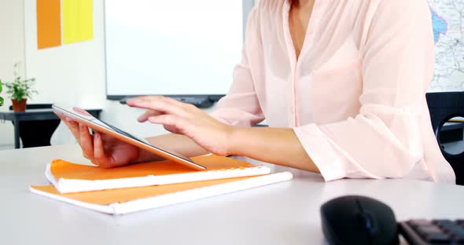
Need to know how long the stack of notebook @ (150, 183) is before moving on. Reply in plain English.
The maximum extent of the stack of notebook @ (150, 183) is roughly 32.4 cm.
What distance separates the stack of notebook @ (150, 183) from the camera? Reply in plain English.
The range from the camera to the stack of notebook @ (150, 183) is 83.9 cm.
Camera distance of the tablet computer? Reply in plain English.
The tablet computer is at a depth of 83.9 cm.
Along whichever side is longest, how long is the spiral notebook @ (157, 193)? Reply in plain English.
The overall length of the spiral notebook @ (157, 193) works out to 30.6 cm.
What is the distance between the camera and the spiral notebook @ (157, 193)? Reply in plain English.
The spiral notebook @ (157, 193) lies at roughly 79.1 cm from the camera.
